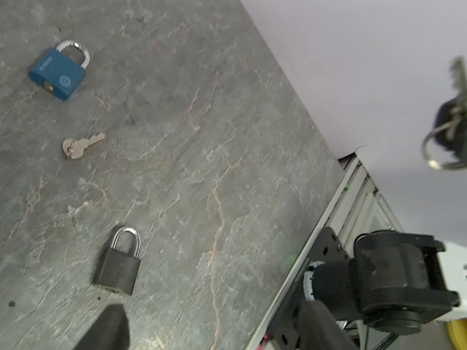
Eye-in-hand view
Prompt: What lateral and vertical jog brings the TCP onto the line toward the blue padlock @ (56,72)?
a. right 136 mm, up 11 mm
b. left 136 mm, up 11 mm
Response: b.

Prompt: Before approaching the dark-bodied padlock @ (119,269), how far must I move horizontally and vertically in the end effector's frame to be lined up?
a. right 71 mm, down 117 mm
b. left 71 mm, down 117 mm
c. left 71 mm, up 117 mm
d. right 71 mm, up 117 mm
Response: b.

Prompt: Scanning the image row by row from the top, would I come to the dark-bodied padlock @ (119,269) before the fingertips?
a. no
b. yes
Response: b.

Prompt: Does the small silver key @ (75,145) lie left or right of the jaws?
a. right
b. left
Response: b.

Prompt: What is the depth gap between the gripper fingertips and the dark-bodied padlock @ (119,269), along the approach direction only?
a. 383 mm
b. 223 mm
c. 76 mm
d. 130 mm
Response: d.

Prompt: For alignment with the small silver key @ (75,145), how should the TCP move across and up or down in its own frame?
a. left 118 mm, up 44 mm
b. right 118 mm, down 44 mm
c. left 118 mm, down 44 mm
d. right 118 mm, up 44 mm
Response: c.

